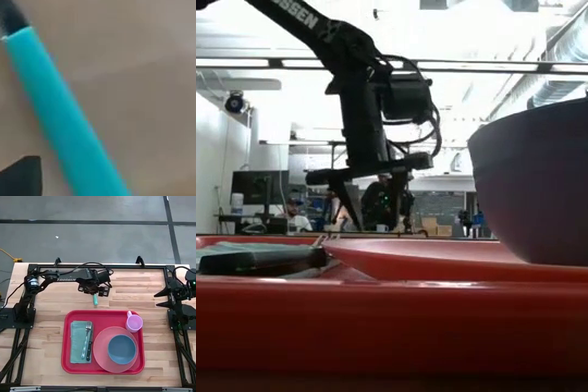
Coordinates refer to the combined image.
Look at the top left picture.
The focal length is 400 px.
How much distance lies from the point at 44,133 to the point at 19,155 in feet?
0.040

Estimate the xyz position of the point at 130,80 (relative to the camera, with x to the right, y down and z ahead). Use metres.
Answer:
(0.012, -0.006, 0.145)

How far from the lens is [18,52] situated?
5.14 inches

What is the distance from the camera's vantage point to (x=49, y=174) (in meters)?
0.147

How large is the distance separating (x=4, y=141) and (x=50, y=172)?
2.1cm

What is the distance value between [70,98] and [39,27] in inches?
1.05

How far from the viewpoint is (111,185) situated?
140 mm

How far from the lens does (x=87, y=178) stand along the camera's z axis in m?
0.139

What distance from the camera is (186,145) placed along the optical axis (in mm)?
152

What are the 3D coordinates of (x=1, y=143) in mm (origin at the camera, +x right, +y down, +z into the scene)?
(-35, 16, 143)

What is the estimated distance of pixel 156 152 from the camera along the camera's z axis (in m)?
0.151

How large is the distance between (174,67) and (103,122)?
0.108 ft

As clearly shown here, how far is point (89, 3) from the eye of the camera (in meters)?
0.138

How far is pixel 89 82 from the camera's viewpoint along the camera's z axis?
0.143 meters
